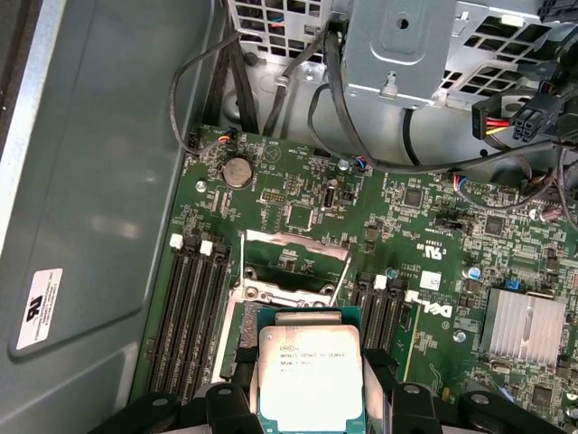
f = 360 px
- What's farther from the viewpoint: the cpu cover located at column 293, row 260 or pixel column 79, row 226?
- The cpu cover located at column 293, row 260
